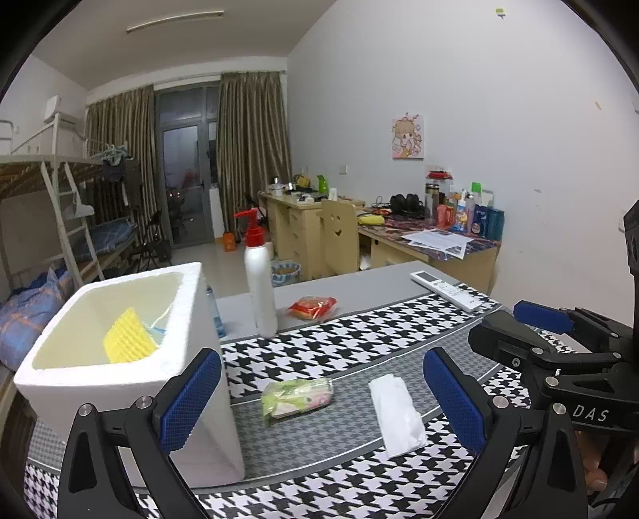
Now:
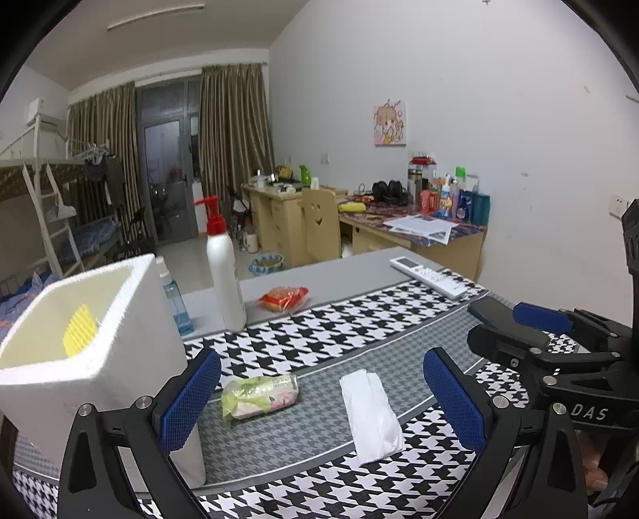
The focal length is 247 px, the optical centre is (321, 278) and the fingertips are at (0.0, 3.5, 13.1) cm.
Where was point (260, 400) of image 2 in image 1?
[298, 400]
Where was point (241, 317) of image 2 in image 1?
[274, 324]
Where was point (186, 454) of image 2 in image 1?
[233, 450]
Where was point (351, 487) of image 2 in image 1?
[381, 478]
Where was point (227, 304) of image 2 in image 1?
[262, 311]
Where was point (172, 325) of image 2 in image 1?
[215, 329]
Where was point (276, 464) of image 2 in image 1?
[313, 459]
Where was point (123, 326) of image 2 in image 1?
[190, 332]
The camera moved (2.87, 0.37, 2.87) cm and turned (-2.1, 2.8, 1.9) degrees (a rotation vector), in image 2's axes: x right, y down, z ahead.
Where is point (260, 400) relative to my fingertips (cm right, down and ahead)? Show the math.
Match in image 1: (298, 400)
Lens distortion: too large to triangulate
Estimated depth ≈ 22.2 cm
Right of the camera ≈ -6.2 cm
Down from the camera ≈ 12.3 cm
From the fingertips = (right, down, depth) - fingertips = (-6.2, 12.3, 22.2) - (0.0, 3.5, 13.1) = (-6.2, 8.8, 9.1) cm
Between the fingers? no
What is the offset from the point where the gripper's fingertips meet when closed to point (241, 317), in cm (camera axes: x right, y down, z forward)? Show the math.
Match in image 1: (274, 324)
Lens distortion: too large to triangulate
Estimated depth ≈ 35.5 cm
Right of the camera ≈ -12.0 cm
Down from the camera ≈ 5.9 cm
From the fingertips = (right, down, depth) - fingertips = (-12.0, 5.9, 35.5) - (0.0, 3.5, 13.1) = (-12.0, 2.4, 22.4) cm
Between the fingers? no
